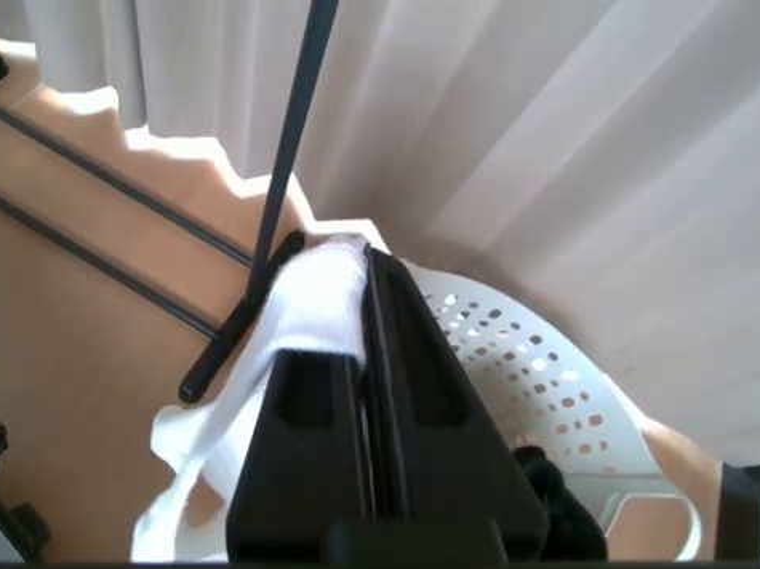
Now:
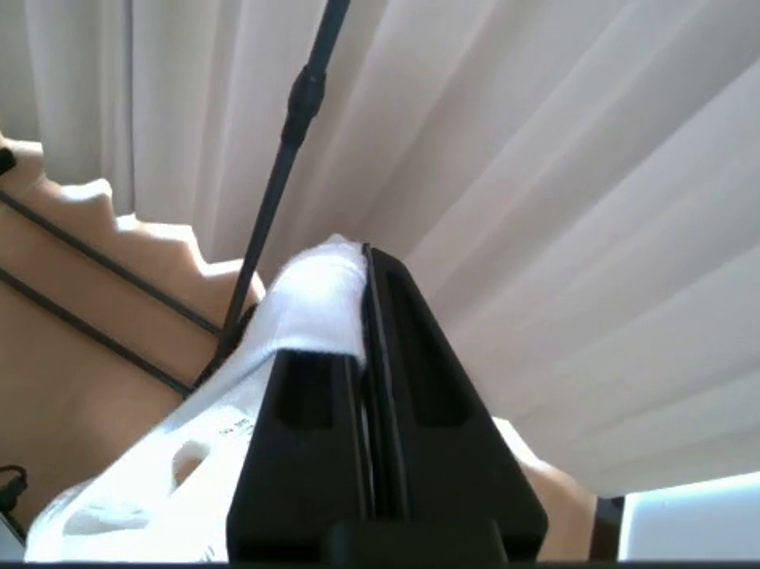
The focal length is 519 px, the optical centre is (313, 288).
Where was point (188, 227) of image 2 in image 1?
[213, 140]
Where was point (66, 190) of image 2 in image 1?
[68, 99]
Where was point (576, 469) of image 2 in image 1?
[695, 431]
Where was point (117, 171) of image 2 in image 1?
[122, 65]
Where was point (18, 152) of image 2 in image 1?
[10, 57]
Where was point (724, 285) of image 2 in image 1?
out of view
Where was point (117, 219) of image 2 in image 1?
[126, 133]
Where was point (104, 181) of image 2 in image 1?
[112, 89]
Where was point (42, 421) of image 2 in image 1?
[41, 369]
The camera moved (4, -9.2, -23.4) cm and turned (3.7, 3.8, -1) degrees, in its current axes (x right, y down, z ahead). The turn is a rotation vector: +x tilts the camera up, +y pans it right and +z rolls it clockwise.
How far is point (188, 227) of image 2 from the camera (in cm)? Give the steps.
Match in image 1: (213, 140)
Lens distortion: small
Without the rotation = (213, 140) rotated by (-3.7, -3.8, 1) degrees = (181, 172)
Disparity in y = 172 − 227 = -55 px
Pixels from centre = 172 − 288 = -116 px
Depth = (focal length × move down − pixels from centre × move ahead) / disparity = (519 × (-9.2) − (-116) × (-23.4)) / (-55) = (-4774.8 − 2714.4) / (-55) = -7489.2 / (-55) = 136.2 cm
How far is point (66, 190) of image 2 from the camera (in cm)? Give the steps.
Match in image 1: (68, 99)
Lens distortion: small
Without the rotation = (68, 99) rotated by (-3.7, -3.8, 1) degrees = (34, 126)
Disparity in y = 126 − 190 = -64 px
Pixels from centre = 126 − 288 = -162 px
Depth = (focal length × move down − pixels from centre × move ahead) / disparity = (519 × (-9.2) − (-162) × (-23.4)) / (-64) = (-4774.8 − 3790.8) / (-64) = -8565.6 / (-64) = 133.8 cm
